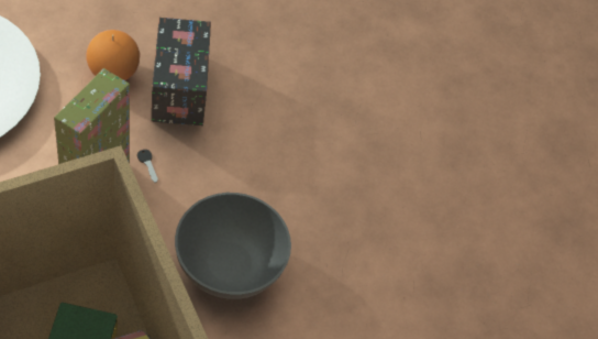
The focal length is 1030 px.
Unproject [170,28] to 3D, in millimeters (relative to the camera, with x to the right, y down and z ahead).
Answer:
(-171, -188, 1372)

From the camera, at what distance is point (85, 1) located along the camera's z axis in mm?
1478

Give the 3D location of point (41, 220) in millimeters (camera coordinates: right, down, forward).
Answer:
(-280, 55, 1110)

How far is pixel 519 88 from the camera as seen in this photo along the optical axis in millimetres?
1498

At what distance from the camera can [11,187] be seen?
3.406 ft

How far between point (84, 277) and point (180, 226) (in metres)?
0.132

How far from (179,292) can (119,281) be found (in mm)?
258

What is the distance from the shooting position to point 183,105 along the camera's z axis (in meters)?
1.346

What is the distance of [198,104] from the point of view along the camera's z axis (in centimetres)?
134.4

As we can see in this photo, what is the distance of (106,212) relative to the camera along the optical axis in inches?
45.57

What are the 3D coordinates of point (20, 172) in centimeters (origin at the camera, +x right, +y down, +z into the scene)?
(-35.6, 0.3, 130.5)

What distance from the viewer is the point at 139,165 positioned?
1.336 meters

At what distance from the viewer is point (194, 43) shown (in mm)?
1363

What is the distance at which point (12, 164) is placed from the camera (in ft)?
4.297
